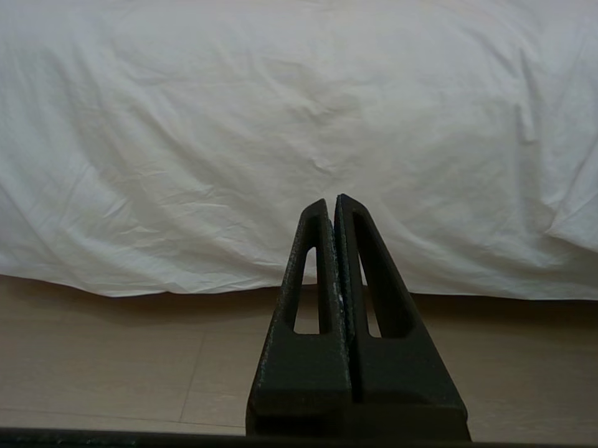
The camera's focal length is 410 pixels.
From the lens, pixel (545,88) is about 0.537 m away.
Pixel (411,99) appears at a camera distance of 0.550 m.
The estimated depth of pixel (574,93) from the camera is 0.537 m.
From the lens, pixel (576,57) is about 0.535 m away.
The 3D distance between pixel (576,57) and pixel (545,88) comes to 0.056 m.
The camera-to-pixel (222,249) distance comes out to 0.653 m.
